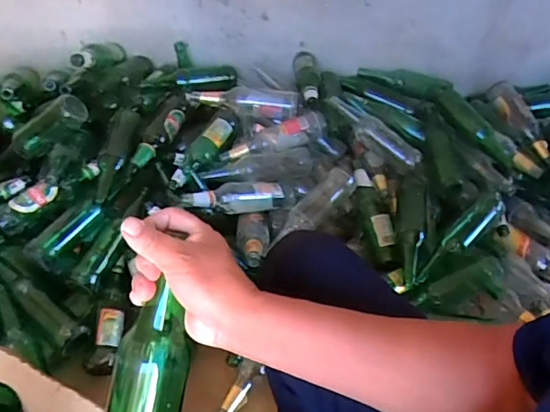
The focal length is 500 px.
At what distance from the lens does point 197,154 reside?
44.21 inches

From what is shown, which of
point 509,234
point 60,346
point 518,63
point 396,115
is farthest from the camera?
point 518,63

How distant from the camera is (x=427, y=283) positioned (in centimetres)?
97.8

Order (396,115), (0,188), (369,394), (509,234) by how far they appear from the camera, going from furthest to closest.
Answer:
(396,115) > (509,234) > (0,188) > (369,394)

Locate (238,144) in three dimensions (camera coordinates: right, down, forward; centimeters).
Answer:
(-8.4, -14.2, 117.5)

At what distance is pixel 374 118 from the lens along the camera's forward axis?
1226 mm

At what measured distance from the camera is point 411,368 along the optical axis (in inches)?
16.38

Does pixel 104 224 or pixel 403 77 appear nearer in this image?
pixel 104 224

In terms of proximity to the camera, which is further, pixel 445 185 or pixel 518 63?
pixel 518 63

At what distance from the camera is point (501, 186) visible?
1143 mm

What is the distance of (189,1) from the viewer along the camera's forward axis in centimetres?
120.9

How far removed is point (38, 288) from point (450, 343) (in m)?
0.803

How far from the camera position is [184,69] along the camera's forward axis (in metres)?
1.263

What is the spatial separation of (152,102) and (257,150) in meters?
0.288

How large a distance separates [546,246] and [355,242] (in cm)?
44.4

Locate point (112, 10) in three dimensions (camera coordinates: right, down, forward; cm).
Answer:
(-40.2, -48.5, 127.4)

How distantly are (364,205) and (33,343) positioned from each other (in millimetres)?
715

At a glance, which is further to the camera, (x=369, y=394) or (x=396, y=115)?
(x=396, y=115)

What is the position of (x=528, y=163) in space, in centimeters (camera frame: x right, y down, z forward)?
(59.8, -10.1, 116.1)

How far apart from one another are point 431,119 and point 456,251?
40.7cm

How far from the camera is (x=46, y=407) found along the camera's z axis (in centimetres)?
64.1

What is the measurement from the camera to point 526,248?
44.38 inches

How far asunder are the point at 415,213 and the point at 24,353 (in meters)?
0.806
